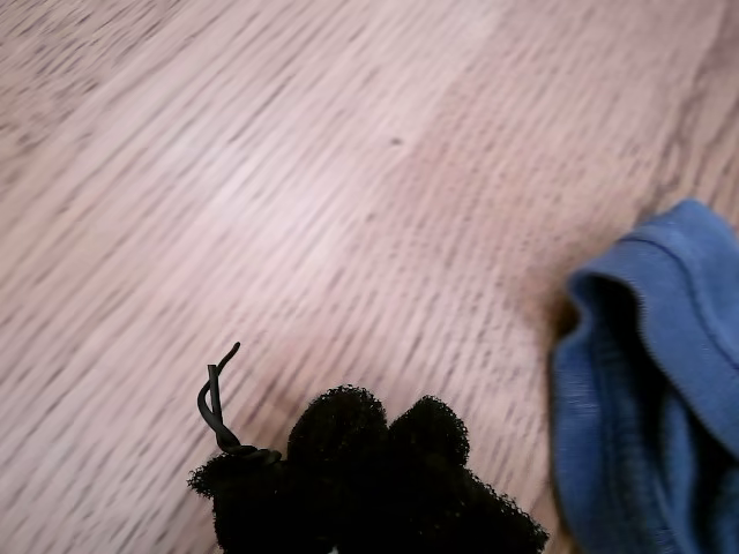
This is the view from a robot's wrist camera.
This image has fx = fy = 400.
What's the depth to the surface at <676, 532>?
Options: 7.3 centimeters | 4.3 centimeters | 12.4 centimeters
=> 7.3 centimeters
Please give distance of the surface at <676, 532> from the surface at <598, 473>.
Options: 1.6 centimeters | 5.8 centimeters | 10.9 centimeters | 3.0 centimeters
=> 1.6 centimeters
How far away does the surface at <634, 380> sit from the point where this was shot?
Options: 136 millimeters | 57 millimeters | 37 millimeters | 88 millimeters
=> 88 millimeters
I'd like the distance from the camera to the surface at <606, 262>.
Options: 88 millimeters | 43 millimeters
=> 88 millimeters
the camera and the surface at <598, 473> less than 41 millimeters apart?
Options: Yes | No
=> No
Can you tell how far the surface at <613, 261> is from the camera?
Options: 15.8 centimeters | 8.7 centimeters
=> 8.7 centimeters
